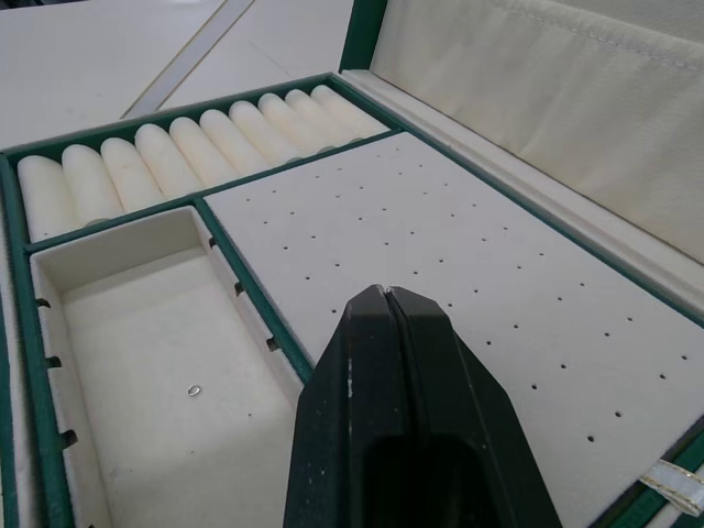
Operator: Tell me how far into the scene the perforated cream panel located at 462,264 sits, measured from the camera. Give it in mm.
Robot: 121
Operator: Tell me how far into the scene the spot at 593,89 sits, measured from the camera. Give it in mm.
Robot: 143
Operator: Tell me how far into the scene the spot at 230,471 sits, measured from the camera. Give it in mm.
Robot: 94
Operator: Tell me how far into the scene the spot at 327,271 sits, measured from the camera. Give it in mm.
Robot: 114
